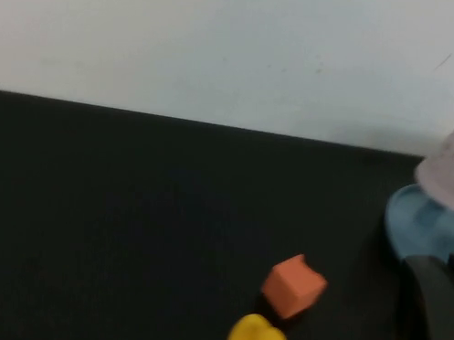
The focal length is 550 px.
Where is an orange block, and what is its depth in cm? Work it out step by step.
Pixel: (291, 289)
Endpoints: (272, 305), (311, 268)
Apparent size = sqrt((311 - 272)^2 + (305 - 268)^2) = 54 px
True size ≈ 5.2 cm
Depth = focal length * true size / apparent size = 550 * 5.2 / 54 = 53.0 cm
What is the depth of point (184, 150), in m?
0.67
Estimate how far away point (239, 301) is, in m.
0.52
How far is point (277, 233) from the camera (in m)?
0.61
